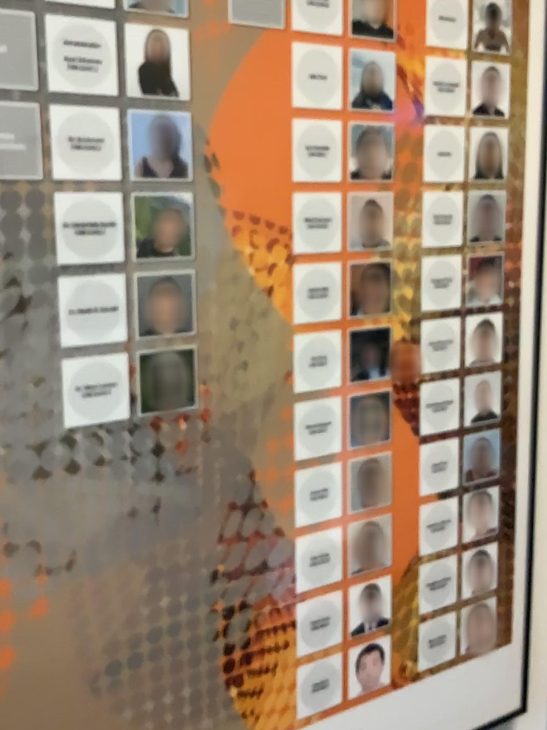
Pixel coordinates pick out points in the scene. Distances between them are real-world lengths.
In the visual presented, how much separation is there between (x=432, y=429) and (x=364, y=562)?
209 millimetres

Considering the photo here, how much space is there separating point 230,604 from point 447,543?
366 millimetres

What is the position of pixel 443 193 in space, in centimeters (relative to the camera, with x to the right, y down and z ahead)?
(24, -24, 113)

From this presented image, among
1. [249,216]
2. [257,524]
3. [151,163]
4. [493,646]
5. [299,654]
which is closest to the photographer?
[151,163]

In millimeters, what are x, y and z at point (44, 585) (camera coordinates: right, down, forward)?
(-249, 239, 905)

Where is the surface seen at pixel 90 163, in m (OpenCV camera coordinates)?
(-0.19, -0.21, 0.85)

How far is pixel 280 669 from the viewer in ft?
3.61

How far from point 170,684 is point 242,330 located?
0.43 m

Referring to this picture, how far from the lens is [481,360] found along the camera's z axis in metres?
1.22

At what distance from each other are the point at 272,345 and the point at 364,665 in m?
0.49

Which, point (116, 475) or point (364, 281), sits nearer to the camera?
point (116, 475)

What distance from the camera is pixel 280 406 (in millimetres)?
1033

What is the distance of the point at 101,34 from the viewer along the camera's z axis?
2.74ft

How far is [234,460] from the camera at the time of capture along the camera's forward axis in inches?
39.8

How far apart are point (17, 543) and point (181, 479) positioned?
0.20 meters

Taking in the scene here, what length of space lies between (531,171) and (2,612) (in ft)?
3.09

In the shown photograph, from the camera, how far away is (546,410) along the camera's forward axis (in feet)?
4.44

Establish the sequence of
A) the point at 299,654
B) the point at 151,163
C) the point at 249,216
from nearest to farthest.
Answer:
1. the point at 151,163
2. the point at 249,216
3. the point at 299,654

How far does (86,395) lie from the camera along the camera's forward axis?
90cm

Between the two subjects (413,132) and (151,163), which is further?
(413,132)

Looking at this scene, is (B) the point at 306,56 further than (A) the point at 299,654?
No

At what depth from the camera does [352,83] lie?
1017 millimetres

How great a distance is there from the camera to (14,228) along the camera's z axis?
0.82 meters
